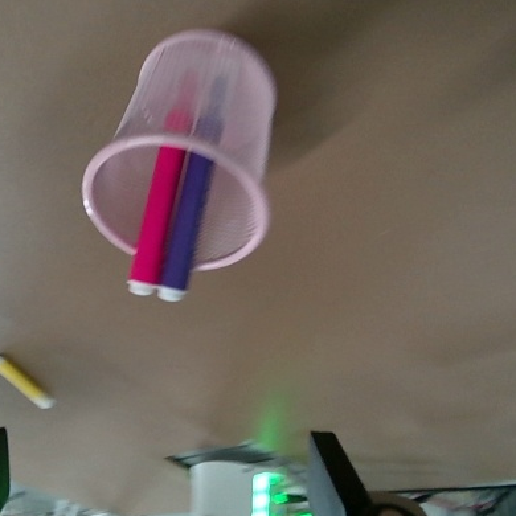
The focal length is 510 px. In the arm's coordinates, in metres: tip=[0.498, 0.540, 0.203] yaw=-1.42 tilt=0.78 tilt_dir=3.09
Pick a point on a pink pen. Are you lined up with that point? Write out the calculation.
Pink pen: pixel (146, 273)
Where the gripper would land if it went straight down: (245, 85)
Offset right in the picture: about -0.034 m
Offset up in the picture: about -0.043 m
Picture right, in the arm's axes = (cos(yaw), sin(yaw)) = (cos(-1.42), sin(-1.42)) = (0.150, -0.989)
Picture up, in the arm's axes = (-sin(yaw), cos(yaw)) = (0.989, 0.150)
Move = offset right * picture right + offset up * picture up = -0.034 * (0.150, -0.989) + (-0.043) * (0.989, 0.150) = (-0.048, 0.027) m
Goal = tip + move = (0.498, 0.540) + (-0.048, 0.027) = (0.450, 0.567) m
Length of the move = sqrt((-0.048)^2 + 0.027^2) = 0.055 m
Lined up (within 0.02 m)? 0.055 >= 0.02, so no
